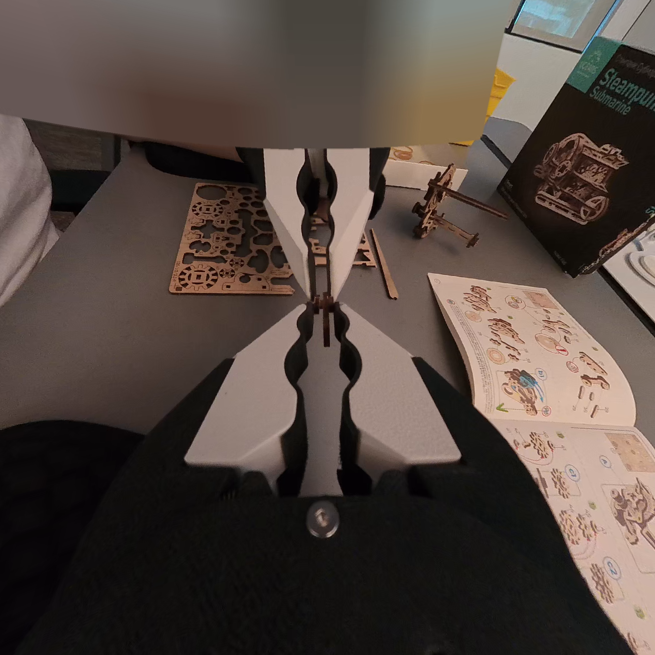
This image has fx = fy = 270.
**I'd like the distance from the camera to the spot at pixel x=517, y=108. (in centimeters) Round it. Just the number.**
251

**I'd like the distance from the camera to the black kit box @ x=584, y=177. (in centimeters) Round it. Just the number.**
31

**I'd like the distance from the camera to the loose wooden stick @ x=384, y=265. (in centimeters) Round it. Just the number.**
28

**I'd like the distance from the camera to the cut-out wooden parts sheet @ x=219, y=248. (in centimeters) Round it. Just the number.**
25

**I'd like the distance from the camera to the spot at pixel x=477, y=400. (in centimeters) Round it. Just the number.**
20

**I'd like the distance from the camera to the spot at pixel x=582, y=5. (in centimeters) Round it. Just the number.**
208

